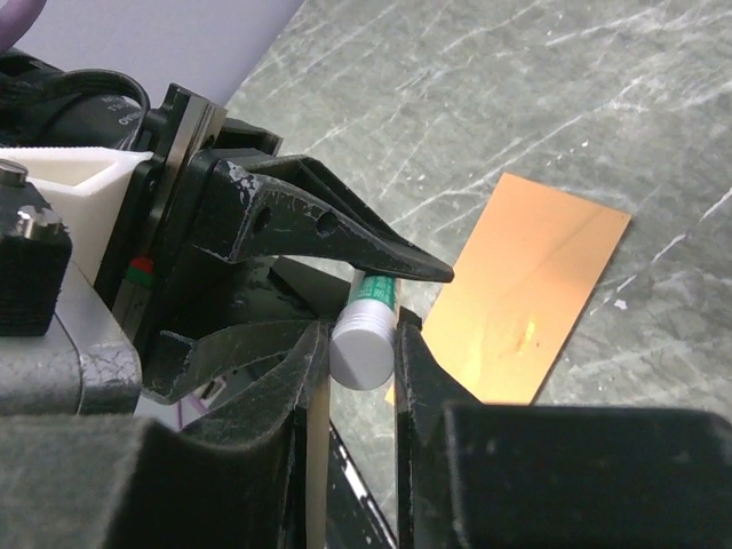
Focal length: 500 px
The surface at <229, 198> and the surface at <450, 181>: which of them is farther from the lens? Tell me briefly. Farther: the surface at <450, 181>
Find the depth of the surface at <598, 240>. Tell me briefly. It's roughly 354mm from the lens.
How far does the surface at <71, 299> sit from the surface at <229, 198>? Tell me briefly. They're about 44mm apart.
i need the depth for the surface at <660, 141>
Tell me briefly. Estimated at 347mm.
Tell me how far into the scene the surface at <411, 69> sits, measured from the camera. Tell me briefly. About 489mm.
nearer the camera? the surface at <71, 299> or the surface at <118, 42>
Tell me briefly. The nearer one is the surface at <71, 299>.
